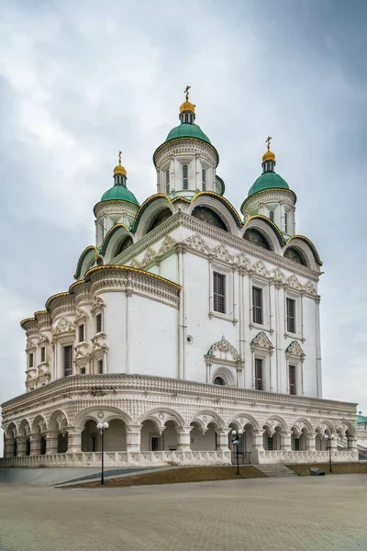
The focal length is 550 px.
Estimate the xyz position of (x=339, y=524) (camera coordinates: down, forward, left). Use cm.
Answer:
(449, 987, -280)

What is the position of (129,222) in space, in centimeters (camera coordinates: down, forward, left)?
(-413, 4288, 420)

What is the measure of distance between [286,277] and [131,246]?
11152mm

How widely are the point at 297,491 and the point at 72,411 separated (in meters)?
11.9

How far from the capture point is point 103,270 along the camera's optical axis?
92.3 feet

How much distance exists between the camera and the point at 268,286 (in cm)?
3675

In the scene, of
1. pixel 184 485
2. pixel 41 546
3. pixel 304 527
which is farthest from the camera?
pixel 184 485

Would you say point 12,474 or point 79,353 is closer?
point 12,474

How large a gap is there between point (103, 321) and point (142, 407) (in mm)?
5181

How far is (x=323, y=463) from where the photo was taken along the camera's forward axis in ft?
104

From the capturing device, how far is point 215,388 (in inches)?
1119

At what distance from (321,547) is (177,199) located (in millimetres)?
24945

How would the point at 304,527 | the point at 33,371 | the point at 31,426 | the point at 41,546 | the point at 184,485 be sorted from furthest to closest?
1. the point at 33,371
2. the point at 31,426
3. the point at 184,485
4. the point at 304,527
5. the point at 41,546

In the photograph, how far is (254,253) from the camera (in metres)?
35.9

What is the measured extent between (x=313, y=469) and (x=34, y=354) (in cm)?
2077

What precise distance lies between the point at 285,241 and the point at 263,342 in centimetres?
895

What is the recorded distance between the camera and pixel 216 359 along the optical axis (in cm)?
3147

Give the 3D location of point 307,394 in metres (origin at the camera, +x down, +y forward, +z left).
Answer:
(8.28, 38.12, -8.66)

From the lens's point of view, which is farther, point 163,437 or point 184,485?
point 163,437

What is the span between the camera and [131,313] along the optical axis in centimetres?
2781

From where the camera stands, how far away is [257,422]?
3066 cm

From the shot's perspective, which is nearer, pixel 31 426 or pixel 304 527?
pixel 304 527

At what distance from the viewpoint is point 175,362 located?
29.5 m
